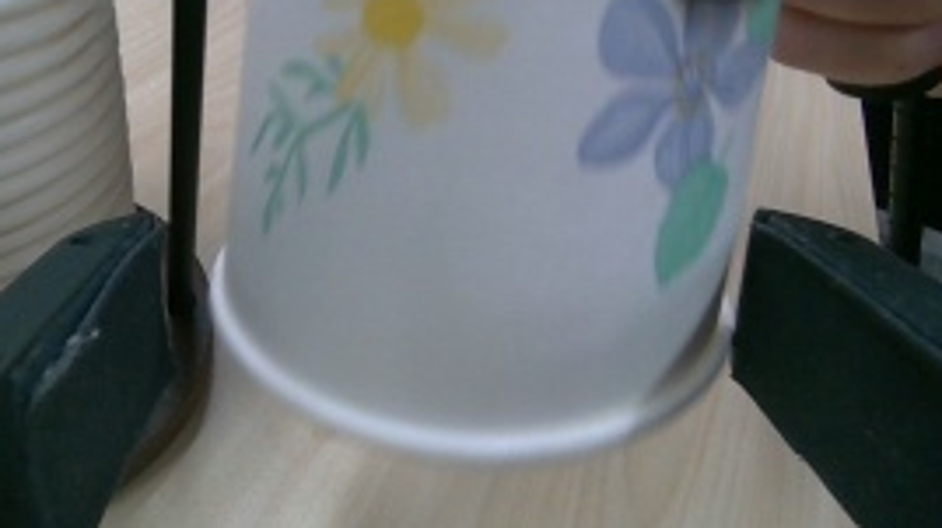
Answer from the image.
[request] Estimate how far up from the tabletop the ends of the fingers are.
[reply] 9.2 centimetres.
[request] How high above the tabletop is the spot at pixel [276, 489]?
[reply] 0.0 centimetres.
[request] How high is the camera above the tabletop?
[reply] 16.8 centimetres.
